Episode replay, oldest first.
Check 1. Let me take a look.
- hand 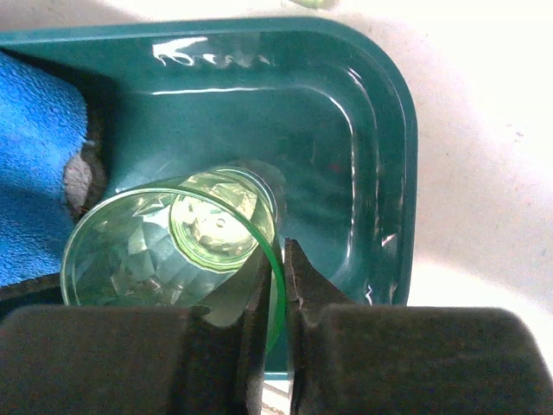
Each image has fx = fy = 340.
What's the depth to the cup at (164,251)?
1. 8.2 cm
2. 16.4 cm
2. 16.4 cm
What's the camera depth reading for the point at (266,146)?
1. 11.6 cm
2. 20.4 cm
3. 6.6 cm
2. 20.4 cm
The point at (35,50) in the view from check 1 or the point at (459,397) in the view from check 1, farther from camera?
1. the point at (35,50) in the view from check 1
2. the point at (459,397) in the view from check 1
1. the point at (35,50) in the view from check 1
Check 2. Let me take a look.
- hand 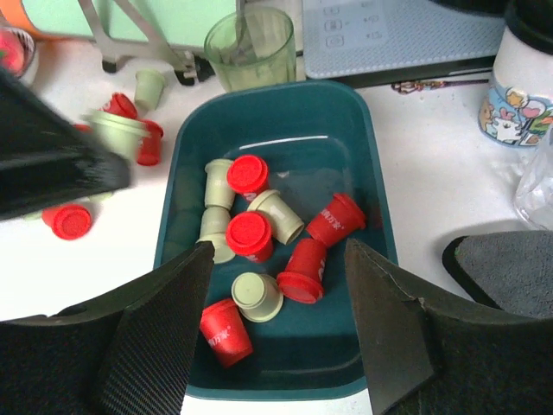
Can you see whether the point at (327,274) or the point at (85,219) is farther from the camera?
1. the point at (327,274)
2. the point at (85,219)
2. the point at (85,219)
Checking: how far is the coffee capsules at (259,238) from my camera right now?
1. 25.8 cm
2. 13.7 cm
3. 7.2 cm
1. 25.8 cm
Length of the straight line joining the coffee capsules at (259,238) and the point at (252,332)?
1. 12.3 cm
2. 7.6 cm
2. 7.6 cm
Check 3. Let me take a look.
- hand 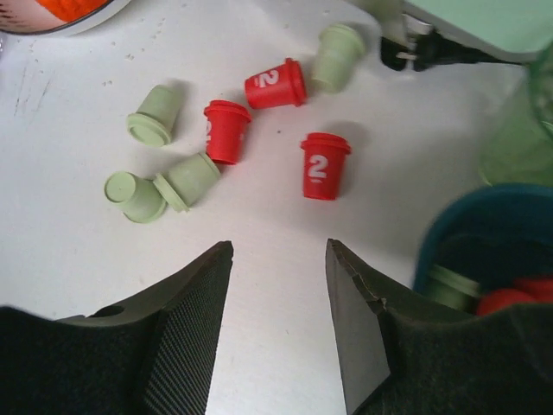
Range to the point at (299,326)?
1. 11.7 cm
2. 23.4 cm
2. 23.4 cm
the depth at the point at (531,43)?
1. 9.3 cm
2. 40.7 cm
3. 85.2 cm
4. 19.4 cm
4. 19.4 cm
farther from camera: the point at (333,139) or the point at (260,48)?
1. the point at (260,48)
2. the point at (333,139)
1. the point at (260,48)
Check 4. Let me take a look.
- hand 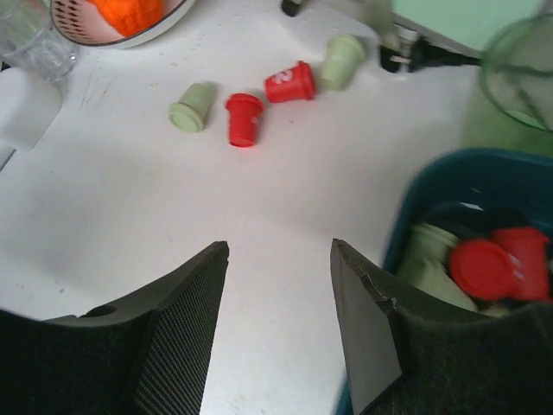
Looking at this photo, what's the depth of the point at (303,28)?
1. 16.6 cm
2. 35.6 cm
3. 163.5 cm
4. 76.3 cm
2. 35.6 cm
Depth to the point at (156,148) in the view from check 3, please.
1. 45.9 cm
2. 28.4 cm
2. 28.4 cm
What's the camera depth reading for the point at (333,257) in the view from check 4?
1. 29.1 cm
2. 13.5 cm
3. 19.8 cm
2. 13.5 cm
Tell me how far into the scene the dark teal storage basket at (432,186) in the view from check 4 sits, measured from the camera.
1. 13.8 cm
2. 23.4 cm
2. 23.4 cm
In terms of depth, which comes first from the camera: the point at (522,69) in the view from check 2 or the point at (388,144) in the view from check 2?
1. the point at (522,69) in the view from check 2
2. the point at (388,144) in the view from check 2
1. the point at (522,69) in the view from check 2
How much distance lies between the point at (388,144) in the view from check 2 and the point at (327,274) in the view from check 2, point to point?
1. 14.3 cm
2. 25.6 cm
1. 14.3 cm
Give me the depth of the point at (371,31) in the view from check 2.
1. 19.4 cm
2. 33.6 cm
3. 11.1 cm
2. 33.6 cm
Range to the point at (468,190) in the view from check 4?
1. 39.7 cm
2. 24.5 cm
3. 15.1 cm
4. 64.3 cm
2. 24.5 cm
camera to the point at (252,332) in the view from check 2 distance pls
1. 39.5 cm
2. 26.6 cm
2. 26.6 cm
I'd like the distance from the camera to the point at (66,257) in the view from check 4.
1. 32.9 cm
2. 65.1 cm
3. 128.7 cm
1. 32.9 cm
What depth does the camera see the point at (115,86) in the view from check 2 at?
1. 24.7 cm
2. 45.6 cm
2. 45.6 cm
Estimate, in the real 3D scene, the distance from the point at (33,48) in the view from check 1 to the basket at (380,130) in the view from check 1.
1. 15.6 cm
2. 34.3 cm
1. 15.6 cm
